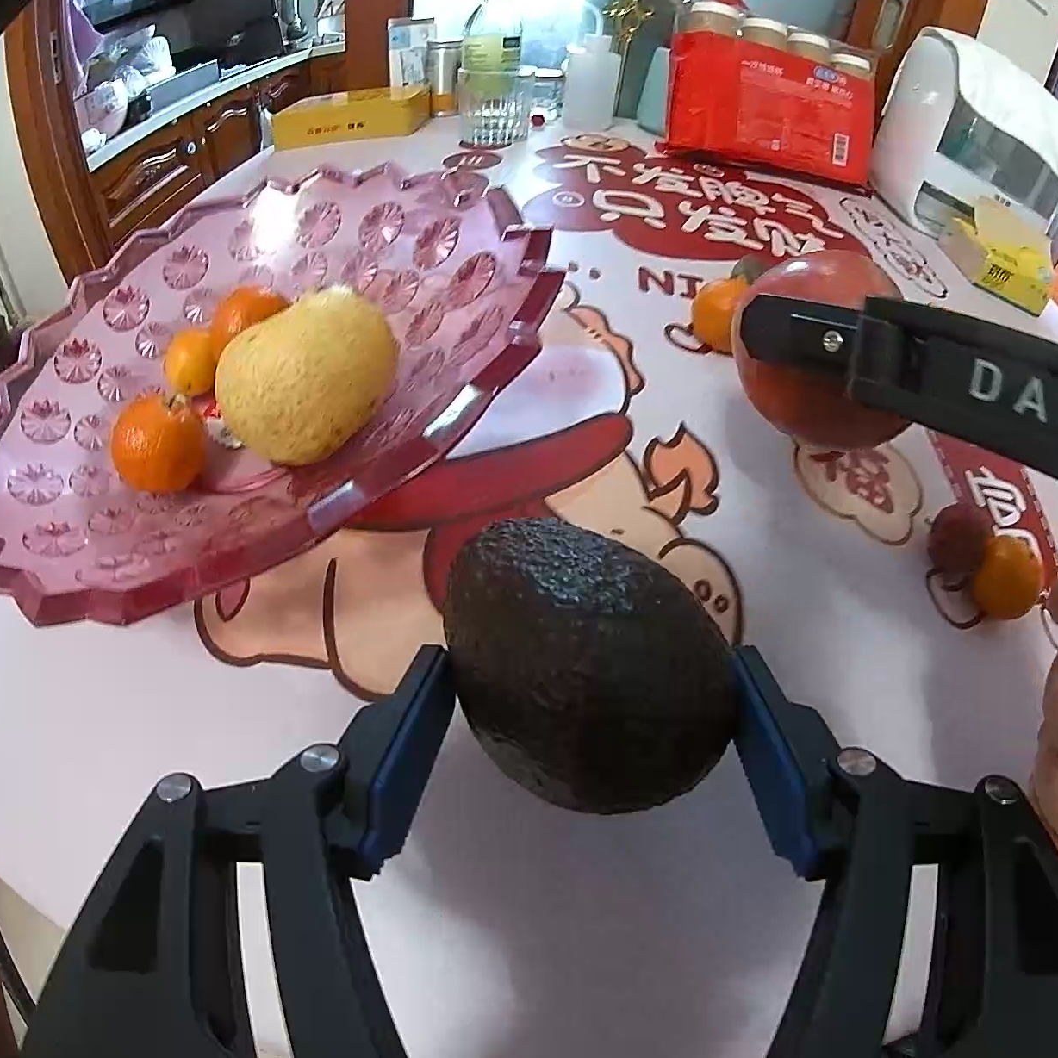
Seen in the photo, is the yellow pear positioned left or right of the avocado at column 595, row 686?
left
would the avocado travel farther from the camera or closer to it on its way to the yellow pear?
farther
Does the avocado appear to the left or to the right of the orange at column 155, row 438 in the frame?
right
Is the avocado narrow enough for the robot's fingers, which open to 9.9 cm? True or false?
true
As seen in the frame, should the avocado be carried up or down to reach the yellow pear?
up
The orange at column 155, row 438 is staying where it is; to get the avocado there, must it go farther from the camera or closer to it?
farther
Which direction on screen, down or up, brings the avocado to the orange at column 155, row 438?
up
